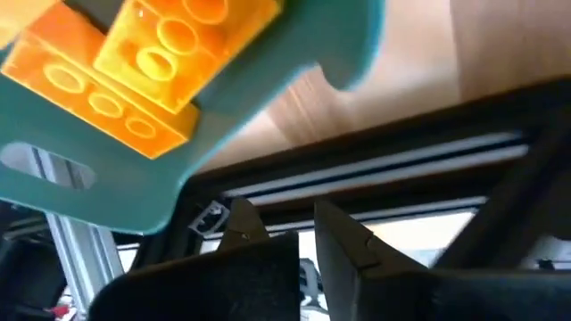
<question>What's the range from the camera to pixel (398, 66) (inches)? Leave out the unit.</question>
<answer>4.8</answer>
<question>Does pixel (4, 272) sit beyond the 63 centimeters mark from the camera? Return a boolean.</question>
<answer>False</answer>
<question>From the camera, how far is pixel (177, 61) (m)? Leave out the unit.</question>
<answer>0.103</answer>
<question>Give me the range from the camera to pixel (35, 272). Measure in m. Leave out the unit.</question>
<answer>0.306</answer>
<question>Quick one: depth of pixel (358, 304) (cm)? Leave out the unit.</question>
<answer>6.6</answer>
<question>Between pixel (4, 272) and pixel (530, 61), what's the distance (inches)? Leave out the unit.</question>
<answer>17.9</answer>
